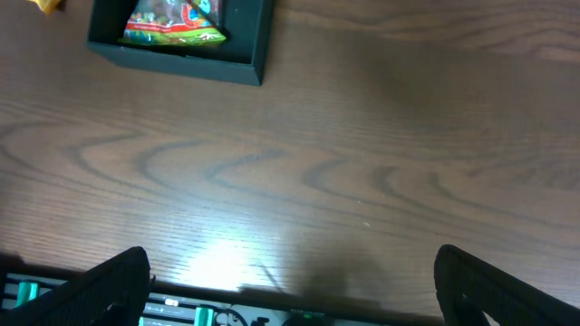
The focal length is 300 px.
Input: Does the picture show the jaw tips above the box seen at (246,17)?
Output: No.
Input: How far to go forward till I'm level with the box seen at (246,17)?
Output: Around 38.7 cm to go.
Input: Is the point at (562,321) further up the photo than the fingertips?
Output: No.
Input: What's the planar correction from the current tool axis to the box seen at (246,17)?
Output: Aligning the claw with the box seen at (246,17) in the end effector's frame takes 6.0 cm left and 8.5 cm up.
